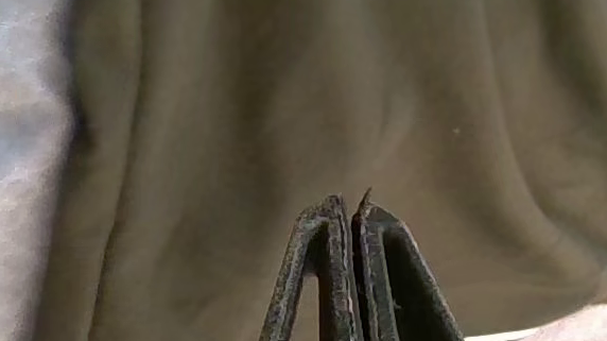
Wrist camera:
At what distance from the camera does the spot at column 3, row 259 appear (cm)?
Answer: 16
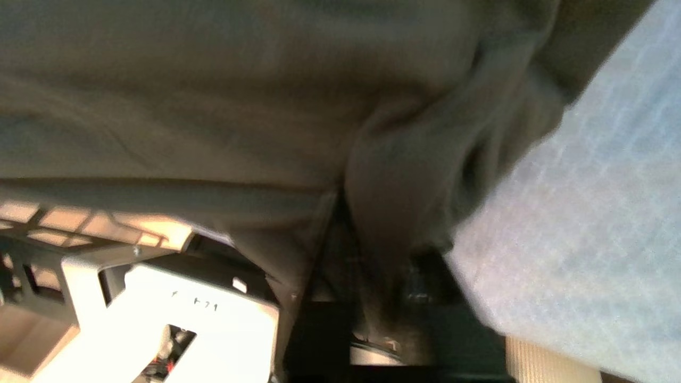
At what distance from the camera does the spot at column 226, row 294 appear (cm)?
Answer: 37
